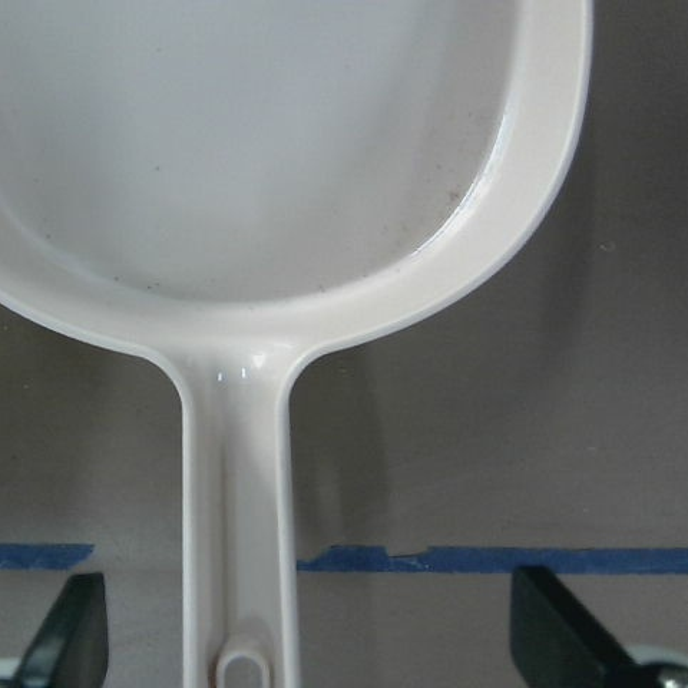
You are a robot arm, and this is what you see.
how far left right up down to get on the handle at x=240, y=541 1.6 centimeters left, then 0.3 centimeters up
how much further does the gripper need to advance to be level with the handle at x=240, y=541 1.9 centimeters
